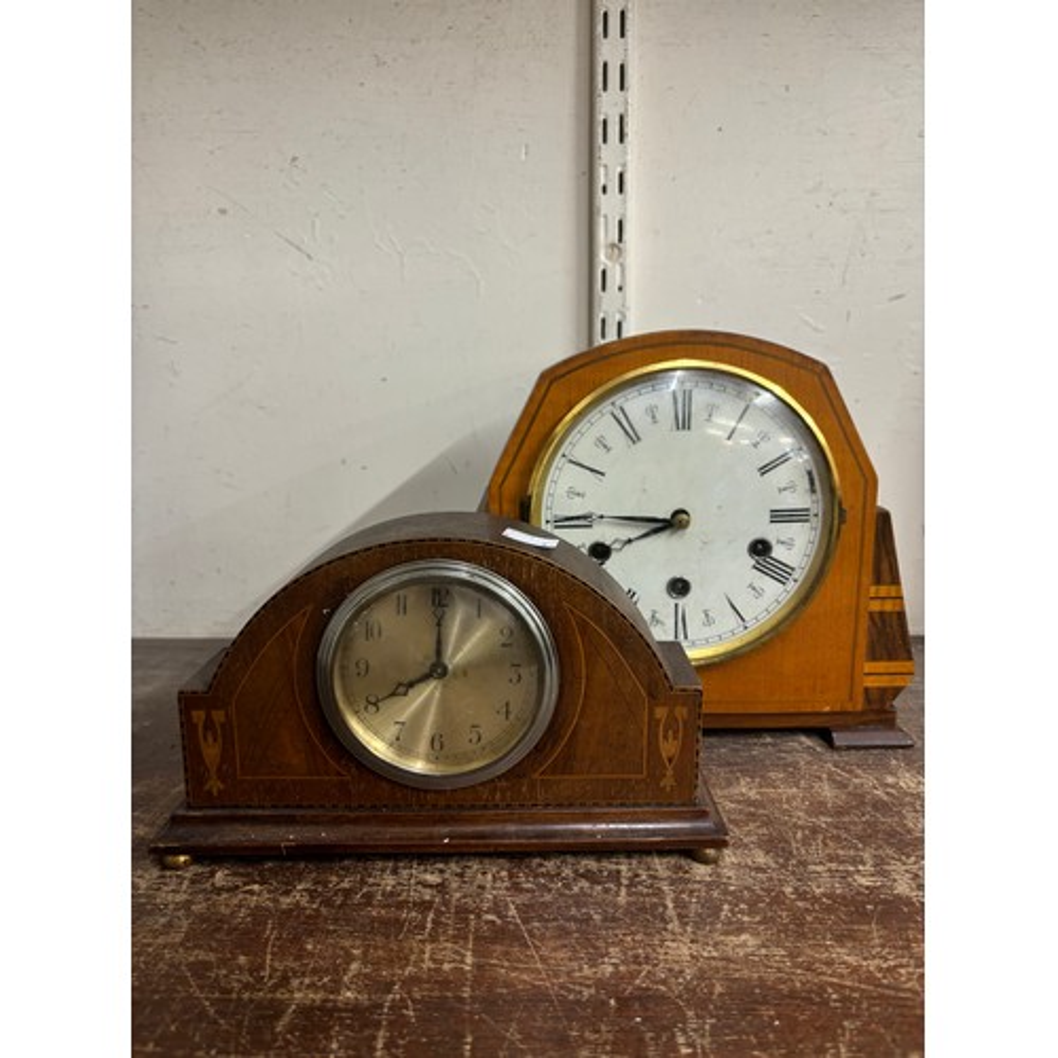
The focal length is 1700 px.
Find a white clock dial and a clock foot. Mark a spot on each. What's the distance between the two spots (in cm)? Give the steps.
White clock dial: pixel (695, 502), depth ≈ 96.4 cm
Clock foot: pixel (870, 737), depth ≈ 97.2 cm
Difference across the image ≈ 16.8 cm
Depth difference = 97.2 − 96.4 = 0.8 cm
Straight-line distance = √(difference across the image² + depth difference²) = √(16.8² + 0.8²) = 16.8 cm
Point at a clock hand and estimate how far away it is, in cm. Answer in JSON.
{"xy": [602, 519], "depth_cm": 96.2}
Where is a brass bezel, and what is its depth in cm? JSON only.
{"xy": [777, 394], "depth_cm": 94.9}
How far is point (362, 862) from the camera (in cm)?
83.6
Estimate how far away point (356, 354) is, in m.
1.13
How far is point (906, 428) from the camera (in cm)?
114.3
